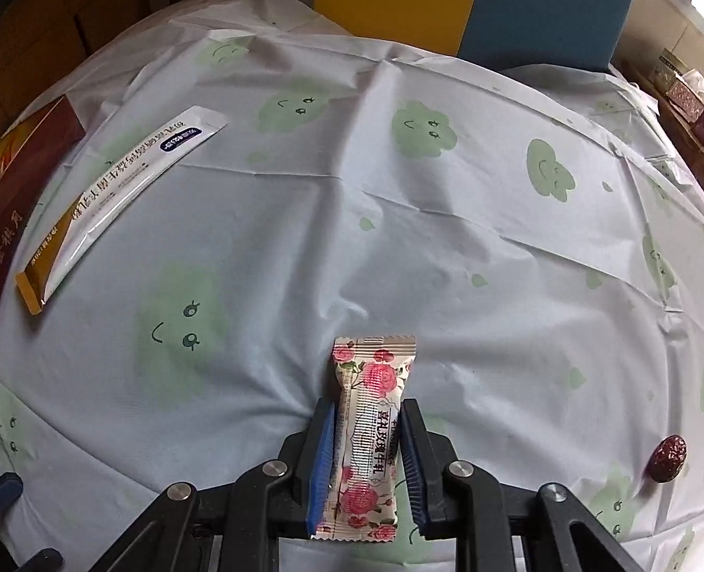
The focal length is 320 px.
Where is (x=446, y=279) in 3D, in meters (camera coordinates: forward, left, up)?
(0.145, -0.044, 0.003)

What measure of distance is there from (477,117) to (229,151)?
0.179m

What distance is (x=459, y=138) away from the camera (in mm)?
193

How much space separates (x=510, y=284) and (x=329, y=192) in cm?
10.5

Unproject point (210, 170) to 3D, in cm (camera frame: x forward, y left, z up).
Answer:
(16.6, 8.3, 7.0)

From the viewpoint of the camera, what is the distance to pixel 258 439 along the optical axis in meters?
0.110

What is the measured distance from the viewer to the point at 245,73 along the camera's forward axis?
0.702 feet

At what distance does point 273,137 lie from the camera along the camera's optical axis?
179mm

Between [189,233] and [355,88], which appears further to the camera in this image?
[355,88]

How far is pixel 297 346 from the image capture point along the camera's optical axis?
0.417 ft

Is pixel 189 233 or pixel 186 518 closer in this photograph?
pixel 186 518

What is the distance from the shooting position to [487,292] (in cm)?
14.4

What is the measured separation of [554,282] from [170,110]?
0.293 m

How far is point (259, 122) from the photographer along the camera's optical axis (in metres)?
0.187

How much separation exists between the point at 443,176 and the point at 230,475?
187mm

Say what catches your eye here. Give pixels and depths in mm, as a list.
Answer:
- white-gold sachet (115,191): 147 mm
- rose-print candy packet (367,438): 104 mm

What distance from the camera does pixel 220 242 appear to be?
5.73 inches

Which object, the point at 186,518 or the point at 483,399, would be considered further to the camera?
the point at 483,399
